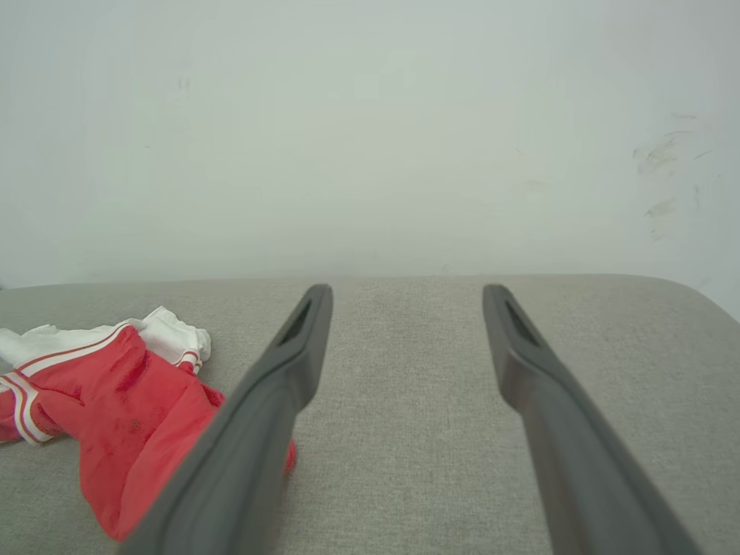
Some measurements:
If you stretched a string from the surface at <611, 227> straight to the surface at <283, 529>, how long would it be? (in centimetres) About 63.7 cm.
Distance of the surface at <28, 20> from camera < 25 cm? No.
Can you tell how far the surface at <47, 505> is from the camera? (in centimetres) About 27.2 cm.
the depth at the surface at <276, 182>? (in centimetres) About 66.3 cm.
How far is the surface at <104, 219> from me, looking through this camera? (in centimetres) About 76.4 cm.
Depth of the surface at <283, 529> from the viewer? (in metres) About 0.240 m.
